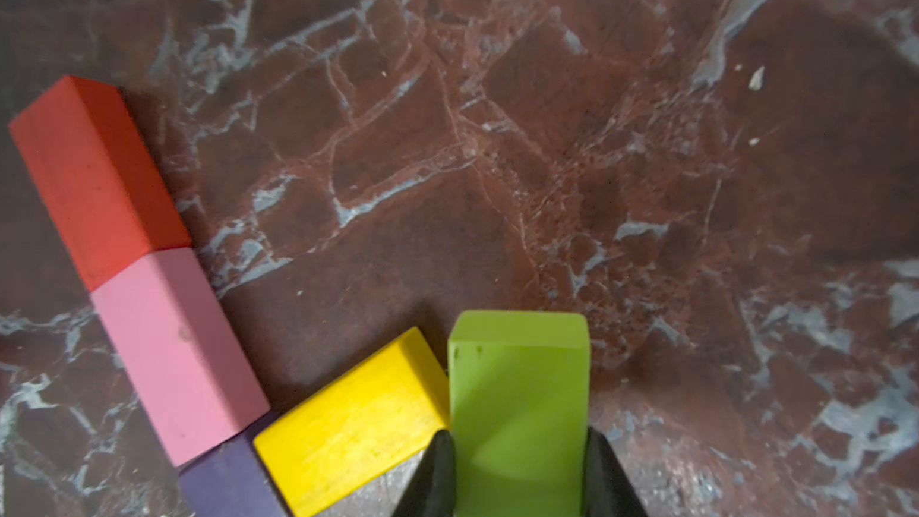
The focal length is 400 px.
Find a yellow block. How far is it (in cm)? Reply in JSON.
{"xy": [354, 422], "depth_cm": 12.0}
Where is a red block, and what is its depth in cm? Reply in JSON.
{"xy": [99, 175], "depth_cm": 12.7}
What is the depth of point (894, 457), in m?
0.110
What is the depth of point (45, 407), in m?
0.155
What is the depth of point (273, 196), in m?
0.134
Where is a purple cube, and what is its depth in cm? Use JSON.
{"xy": [230, 493], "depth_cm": 12.8}
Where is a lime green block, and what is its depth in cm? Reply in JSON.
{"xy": [516, 392], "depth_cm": 8.6}
